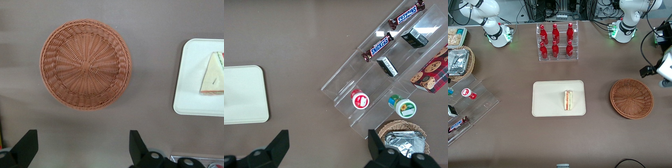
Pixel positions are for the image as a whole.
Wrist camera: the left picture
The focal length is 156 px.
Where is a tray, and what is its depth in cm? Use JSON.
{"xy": [192, 88], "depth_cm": 54.4}
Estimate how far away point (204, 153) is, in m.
0.610
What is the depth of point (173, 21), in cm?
49.4
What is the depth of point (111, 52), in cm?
51.5
